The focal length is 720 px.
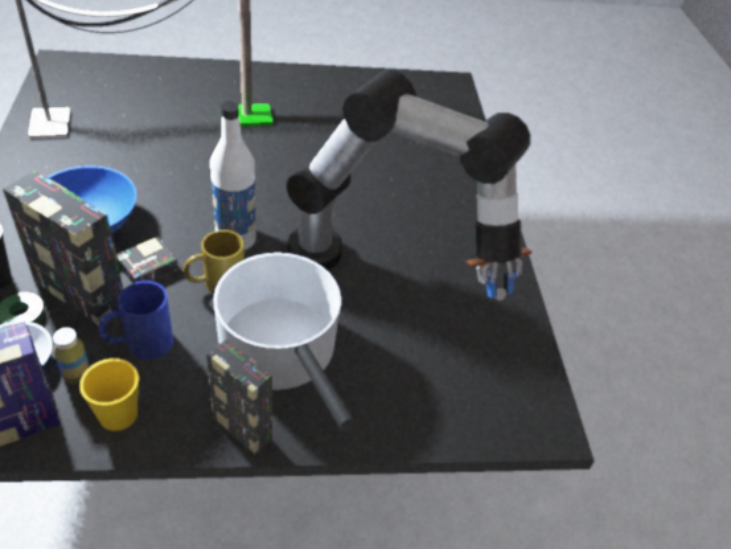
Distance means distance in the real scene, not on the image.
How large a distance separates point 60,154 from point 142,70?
361 mm

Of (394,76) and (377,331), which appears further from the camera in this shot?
(377,331)

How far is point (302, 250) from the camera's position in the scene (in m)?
1.345

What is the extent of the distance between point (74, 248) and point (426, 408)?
0.604m

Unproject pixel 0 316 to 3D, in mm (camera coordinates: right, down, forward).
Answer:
(-601, 70, 1197)

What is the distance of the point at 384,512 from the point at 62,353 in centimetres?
109.5

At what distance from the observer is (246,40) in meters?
1.517

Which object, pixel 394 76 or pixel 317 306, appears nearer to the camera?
pixel 394 76

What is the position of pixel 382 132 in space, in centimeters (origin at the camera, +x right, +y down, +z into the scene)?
(2.5, -20.8, 105.2)

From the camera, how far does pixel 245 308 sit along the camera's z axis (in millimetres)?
1277

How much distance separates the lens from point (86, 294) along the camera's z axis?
1.177 metres

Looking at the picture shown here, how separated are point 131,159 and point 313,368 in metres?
0.743

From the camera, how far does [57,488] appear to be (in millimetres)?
1882

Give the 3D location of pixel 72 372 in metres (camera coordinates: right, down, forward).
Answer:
(-0.454, 0.151, 1.122)

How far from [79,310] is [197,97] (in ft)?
2.253

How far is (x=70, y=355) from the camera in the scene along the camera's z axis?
1097 mm

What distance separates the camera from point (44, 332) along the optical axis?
1.170m

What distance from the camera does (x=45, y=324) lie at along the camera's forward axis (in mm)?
1218

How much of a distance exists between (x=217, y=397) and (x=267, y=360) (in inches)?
3.76

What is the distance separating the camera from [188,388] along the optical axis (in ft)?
3.802
